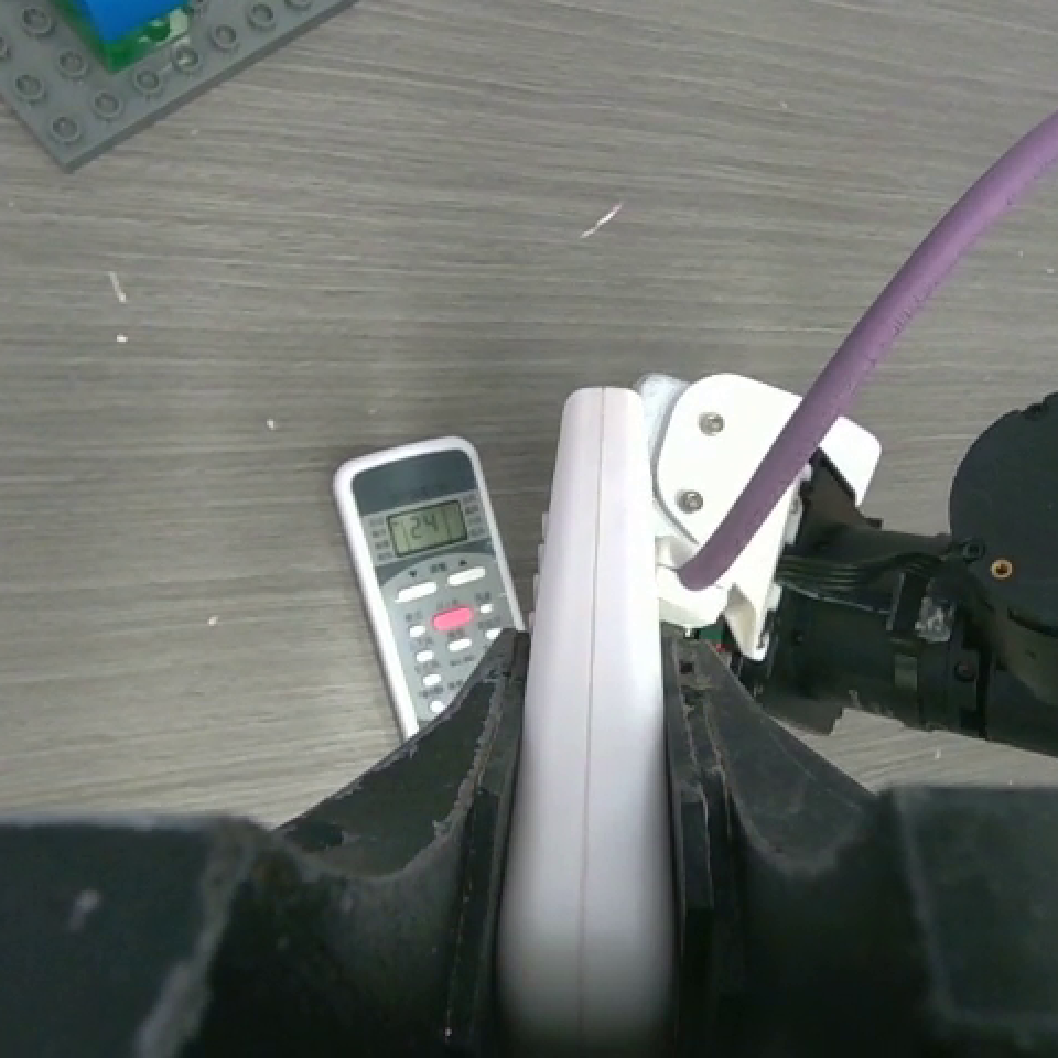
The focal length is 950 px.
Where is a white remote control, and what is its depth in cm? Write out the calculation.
Position in the image: (411, 490)
Edge pixels: (366, 602), (506, 564)
Size in the image = √((506 − 366)² + (602 − 564)²) = 145 px
Physical size ≈ 5.3 cm
Distance = focal length × physical size ÷ size in the image = 950 × 5.3 ÷ 145 = 34.7 cm
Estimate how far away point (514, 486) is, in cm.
38.0
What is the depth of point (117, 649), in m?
0.32
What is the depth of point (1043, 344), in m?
0.50
